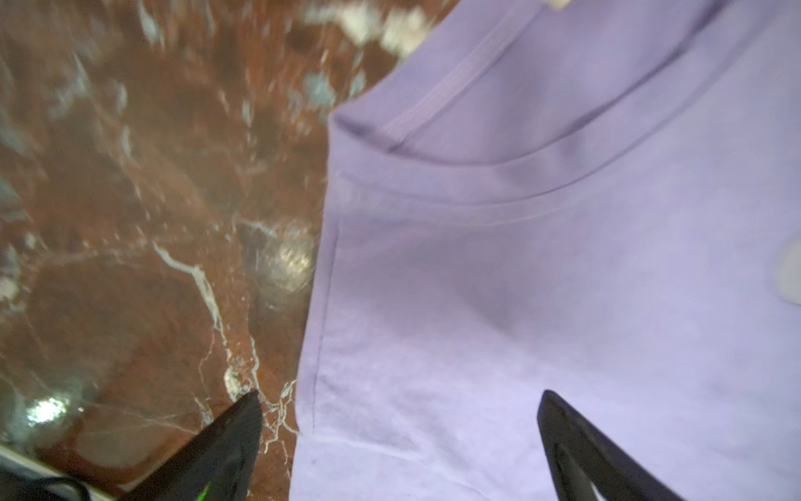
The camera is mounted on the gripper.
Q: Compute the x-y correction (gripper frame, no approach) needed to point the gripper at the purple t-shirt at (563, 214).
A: right: 0.062 m, then up: 0.052 m
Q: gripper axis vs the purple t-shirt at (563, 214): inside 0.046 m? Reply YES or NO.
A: NO
